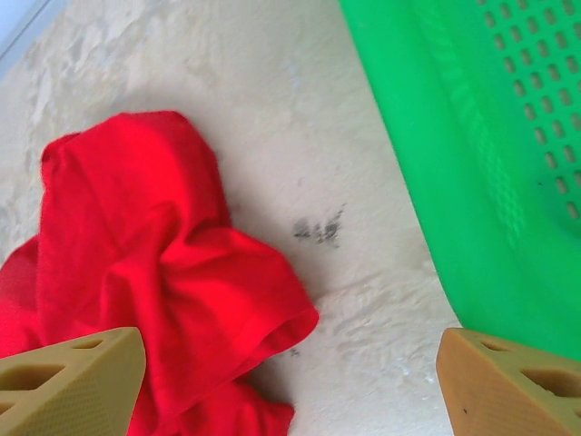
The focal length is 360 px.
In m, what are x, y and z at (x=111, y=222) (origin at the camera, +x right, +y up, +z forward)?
(-0.110, -0.004, 0.221)

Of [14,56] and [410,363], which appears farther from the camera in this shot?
[14,56]

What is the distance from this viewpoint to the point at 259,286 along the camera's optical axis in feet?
0.614

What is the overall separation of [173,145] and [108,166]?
4.9 cm

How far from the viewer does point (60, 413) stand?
0.063 m

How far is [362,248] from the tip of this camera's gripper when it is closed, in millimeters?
111

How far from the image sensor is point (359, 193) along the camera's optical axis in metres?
0.196

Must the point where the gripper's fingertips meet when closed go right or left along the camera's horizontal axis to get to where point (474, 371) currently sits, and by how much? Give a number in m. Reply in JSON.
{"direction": "right", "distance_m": 0.040}

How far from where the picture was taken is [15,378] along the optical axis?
0.071m

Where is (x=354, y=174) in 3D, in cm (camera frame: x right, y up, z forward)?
(3.6, 2.3, 19.8)

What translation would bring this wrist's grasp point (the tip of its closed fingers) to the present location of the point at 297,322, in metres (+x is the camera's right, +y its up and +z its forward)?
(0.004, -0.023, 0.096)

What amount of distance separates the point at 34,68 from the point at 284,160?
0.906 feet

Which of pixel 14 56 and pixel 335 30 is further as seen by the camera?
pixel 14 56

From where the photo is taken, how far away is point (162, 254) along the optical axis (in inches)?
7.97

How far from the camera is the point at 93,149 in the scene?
0.751 feet

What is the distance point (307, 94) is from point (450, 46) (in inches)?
3.08

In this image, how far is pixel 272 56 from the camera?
218 mm

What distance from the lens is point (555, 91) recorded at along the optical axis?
15.1cm

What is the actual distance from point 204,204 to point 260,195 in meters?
0.036

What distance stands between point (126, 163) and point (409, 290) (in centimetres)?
18.4

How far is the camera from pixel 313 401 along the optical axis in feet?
0.690

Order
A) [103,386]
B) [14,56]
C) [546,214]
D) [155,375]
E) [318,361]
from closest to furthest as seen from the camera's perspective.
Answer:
[103,386] < [546,214] < [155,375] < [318,361] < [14,56]

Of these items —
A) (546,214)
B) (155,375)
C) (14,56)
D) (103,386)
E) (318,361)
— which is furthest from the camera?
(14,56)

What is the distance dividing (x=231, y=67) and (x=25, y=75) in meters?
0.236

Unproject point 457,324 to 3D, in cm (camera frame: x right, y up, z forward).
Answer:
(8.4, -5.4, 17.6)

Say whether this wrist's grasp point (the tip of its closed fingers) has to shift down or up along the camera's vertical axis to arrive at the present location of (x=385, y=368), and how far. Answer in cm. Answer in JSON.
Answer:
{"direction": "down", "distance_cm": 4.8}

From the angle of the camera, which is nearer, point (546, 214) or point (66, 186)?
point (546, 214)
